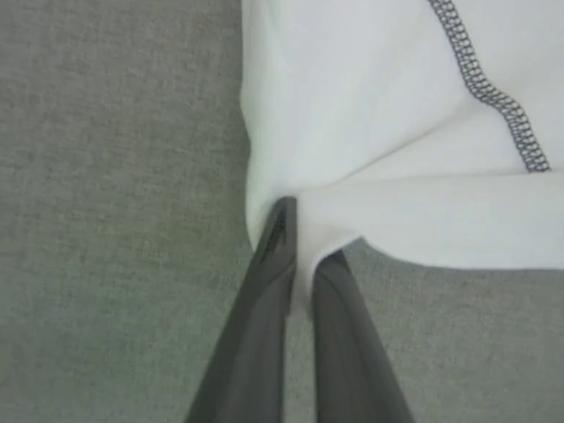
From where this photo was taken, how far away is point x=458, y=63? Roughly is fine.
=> Estimated at 13 centimetres.
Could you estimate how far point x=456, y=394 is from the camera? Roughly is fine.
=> The depth is 15 centimetres.
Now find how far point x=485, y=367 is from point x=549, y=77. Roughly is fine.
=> Around 12 centimetres, point to point.
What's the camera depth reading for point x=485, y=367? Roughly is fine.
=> Depth: 15 centimetres.
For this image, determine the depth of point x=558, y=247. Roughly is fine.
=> Approximately 14 centimetres.
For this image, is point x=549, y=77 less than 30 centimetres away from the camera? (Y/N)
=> Y
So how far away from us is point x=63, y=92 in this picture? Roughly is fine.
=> Looks like 11 centimetres.
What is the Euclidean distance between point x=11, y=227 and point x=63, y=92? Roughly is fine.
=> I get 5 centimetres.
